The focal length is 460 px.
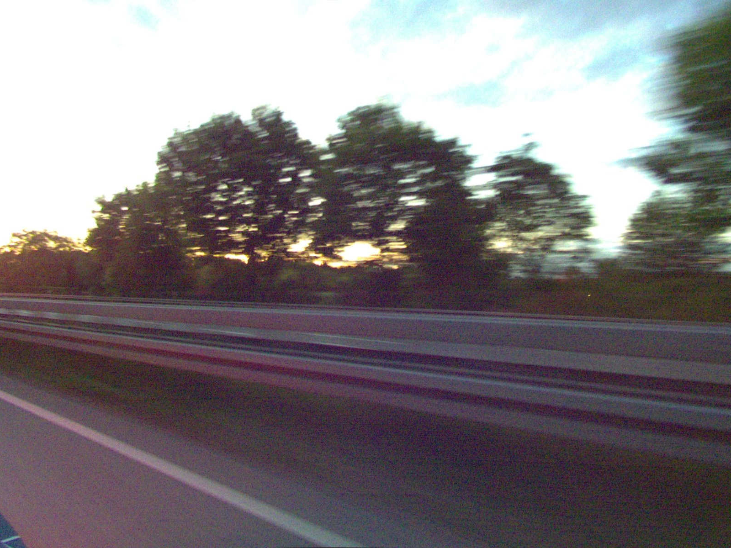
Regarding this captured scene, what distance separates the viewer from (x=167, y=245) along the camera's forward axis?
37.3m

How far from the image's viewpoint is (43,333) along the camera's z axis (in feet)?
24.4

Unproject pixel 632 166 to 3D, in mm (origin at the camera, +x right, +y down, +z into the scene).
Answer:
(9078, -3572, 16249)

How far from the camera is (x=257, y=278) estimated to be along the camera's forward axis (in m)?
29.2

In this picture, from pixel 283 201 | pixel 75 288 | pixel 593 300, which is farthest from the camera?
pixel 75 288

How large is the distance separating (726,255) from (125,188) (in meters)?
46.7

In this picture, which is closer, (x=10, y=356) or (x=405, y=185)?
(x=10, y=356)

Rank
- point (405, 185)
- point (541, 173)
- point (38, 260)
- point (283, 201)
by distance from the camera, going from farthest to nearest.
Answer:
point (38, 260)
point (283, 201)
point (405, 185)
point (541, 173)

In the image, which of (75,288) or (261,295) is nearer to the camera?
(261,295)

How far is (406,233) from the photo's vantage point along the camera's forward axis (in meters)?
20.7

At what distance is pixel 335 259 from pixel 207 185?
886 cm

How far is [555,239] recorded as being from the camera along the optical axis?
17808 mm

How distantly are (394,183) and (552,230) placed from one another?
7727 millimetres

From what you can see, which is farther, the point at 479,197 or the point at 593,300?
the point at 479,197

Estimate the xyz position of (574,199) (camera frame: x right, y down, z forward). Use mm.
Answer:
(8314, -2887, 18870)

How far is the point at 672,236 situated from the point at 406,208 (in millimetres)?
17642

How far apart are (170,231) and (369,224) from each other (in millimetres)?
24610

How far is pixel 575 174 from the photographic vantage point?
1936 centimetres

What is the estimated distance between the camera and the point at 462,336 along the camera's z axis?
15.5m

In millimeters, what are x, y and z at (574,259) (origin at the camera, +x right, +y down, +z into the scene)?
(8708, -604, 19777)

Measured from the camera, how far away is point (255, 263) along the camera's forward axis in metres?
28.7

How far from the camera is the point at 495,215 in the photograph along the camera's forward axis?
19.2m

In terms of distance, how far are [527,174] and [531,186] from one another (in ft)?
1.60
